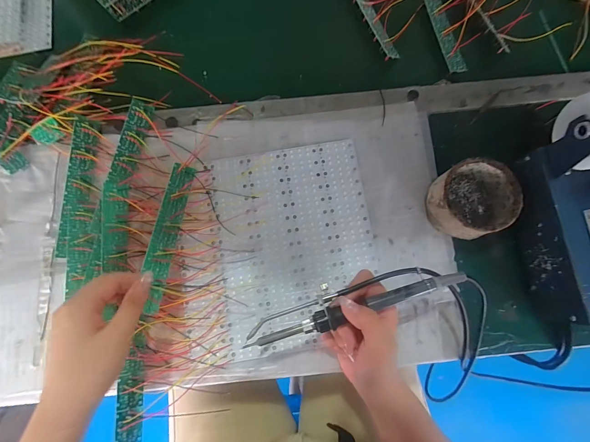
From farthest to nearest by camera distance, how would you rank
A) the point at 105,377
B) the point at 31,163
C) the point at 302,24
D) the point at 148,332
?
the point at 302,24 > the point at 31,163 > the point at 148,332 > the point at 105,377

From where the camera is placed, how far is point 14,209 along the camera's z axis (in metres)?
0.37

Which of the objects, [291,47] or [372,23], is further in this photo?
[291,47]

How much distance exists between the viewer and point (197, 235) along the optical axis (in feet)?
1.19

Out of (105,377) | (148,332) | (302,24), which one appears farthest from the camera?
(302,24)

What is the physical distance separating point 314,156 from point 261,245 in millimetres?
129

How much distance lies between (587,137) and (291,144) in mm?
289

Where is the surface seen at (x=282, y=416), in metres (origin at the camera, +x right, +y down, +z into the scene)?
(-0.022, 0.337, 0.527)

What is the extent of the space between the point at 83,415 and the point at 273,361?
0.574ft

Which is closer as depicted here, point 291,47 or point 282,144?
point 282,144

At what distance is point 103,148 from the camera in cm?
39.0

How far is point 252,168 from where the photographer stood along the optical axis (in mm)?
383

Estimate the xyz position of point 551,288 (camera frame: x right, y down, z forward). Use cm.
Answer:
(27.1, 7.1, 32.3)

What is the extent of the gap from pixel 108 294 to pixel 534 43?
1.949 feet

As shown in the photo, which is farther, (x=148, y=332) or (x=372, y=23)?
(x=372, y=23)

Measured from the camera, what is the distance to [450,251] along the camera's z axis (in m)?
0.37

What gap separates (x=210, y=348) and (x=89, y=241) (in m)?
0.19

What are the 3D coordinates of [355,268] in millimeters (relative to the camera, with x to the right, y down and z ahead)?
(72, 55, 360)

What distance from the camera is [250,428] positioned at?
0.49 meters

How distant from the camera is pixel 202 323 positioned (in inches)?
13.77

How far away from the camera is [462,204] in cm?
37.3

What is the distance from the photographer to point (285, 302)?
0.35 m

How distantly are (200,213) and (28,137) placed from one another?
0.24 m
